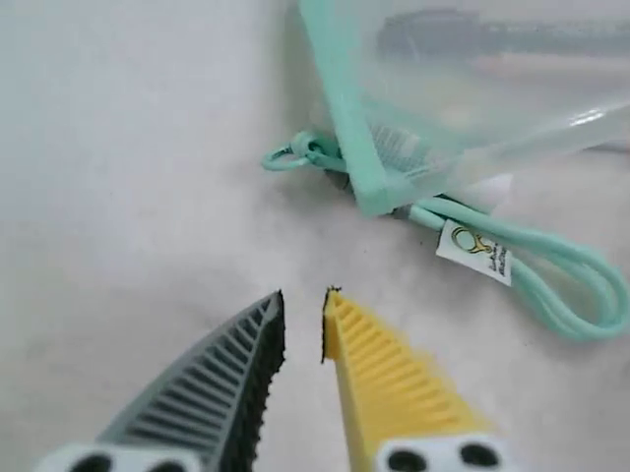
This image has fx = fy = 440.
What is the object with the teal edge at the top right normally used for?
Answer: It is a pouch, normally used for holding and carrying small items.
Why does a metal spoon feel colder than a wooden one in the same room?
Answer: Metal conducts heat away from your hand faster than wood does.
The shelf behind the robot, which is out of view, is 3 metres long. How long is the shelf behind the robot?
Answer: 3 metres
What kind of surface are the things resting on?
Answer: A plain, whitish surface
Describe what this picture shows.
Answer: A clear pouch with teal edging and a looped teal cord lies on a pale surface, with one grey and one yellow gripper finger in front of it.
Give the true size of the white tag at 473,254 along its longest axis. Roughly is fine.
Answer: Approximately 0.03 m.
The white tag at 473,254 — depth? Roughly is fine.
Answer: Approximately 0.17 m.
